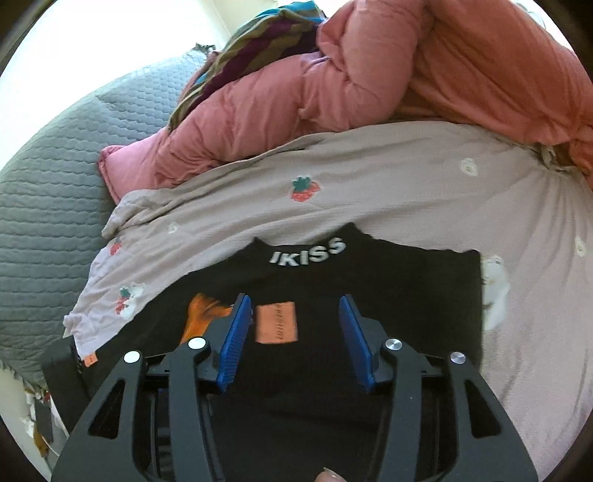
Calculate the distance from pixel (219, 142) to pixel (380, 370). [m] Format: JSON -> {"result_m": 0.500}
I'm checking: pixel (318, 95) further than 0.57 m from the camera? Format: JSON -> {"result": false}
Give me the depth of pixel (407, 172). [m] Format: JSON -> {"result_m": 0.313}
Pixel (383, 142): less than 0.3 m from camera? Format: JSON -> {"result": false}
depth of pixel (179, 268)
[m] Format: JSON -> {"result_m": 0.365}
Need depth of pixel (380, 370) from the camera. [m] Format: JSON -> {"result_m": 0.066}
